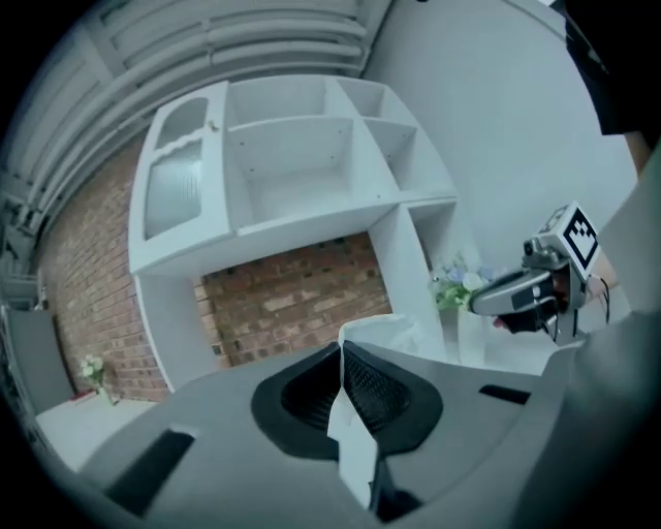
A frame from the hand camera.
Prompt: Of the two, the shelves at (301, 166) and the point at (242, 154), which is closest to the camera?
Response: The point at (242, 154).

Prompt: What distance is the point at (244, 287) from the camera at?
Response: 53.2 centimeters.

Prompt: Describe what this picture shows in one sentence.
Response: A wide-angle view from a gripper holding a piece of thin white material, facing a white cabinet unit against a brick wall, with flowers and another gripper device to the right.

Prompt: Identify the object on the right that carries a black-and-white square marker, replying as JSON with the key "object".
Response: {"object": "robotic or hand-held gripper"}

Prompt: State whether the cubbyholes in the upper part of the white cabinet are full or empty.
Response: The open cubbyholes are empty.

